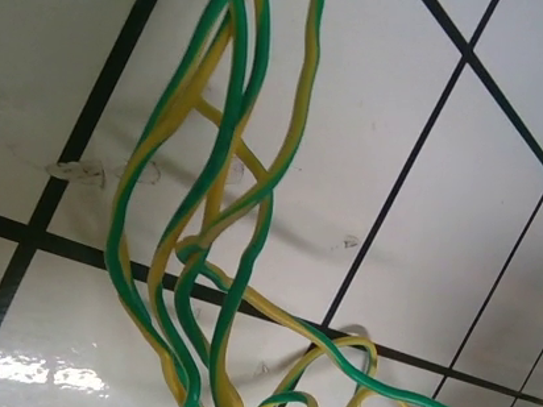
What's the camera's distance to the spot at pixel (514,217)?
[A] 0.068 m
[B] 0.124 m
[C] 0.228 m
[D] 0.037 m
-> C
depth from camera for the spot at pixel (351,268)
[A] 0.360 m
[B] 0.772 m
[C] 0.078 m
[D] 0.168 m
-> D
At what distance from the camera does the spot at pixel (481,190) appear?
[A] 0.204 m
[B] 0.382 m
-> A
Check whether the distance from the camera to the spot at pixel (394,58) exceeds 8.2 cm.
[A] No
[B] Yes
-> B
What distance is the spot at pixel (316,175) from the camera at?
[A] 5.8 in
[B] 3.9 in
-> A
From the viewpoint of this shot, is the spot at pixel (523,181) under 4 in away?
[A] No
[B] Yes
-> A
